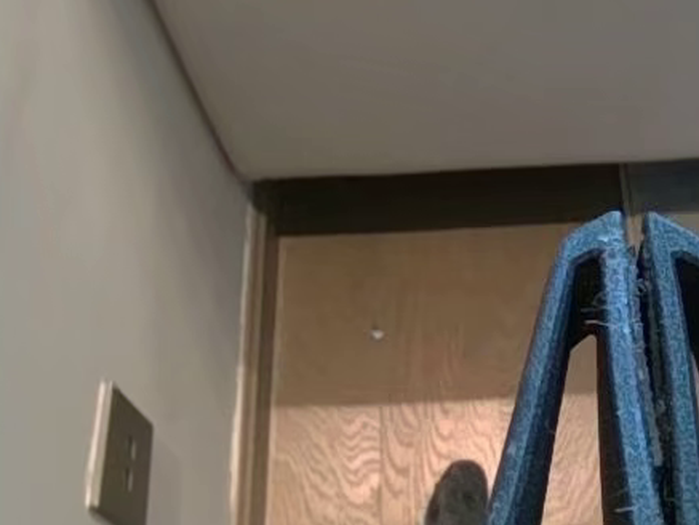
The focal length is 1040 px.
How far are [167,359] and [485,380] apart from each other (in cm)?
38.0

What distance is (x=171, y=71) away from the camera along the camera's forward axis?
90.9 centimetres

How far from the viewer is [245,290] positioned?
1.113m

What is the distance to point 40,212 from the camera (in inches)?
25.55

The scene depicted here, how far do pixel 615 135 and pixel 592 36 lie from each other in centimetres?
15.4

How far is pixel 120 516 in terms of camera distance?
726 mm

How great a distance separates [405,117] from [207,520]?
0.399m

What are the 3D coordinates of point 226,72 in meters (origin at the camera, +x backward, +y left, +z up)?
(-0.926, 0.099, 0.159)

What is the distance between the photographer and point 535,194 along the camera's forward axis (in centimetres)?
120.1

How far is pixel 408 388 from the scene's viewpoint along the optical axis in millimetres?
1114

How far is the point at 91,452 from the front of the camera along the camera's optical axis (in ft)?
2.280

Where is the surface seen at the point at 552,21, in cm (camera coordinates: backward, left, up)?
(-85.0, -16.6, 19.7)

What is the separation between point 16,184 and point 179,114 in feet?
1.044

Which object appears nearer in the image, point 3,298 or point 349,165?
point 3,298

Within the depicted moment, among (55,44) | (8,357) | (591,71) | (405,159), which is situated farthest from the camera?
(405,159)

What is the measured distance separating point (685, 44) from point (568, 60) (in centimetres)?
10.1

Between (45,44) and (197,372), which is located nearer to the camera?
(45,44)

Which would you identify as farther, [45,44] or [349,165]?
[349,165]

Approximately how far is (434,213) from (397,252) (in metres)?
0.063

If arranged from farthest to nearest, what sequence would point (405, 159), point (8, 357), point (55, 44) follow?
1. point (405, 159)
2. point (55, 44)
3. point (8, 357)

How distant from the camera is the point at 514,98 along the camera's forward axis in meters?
0.946

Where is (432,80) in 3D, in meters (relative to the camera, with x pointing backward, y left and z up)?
(-0.926, -0.075, 0.158)

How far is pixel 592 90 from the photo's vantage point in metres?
0.933
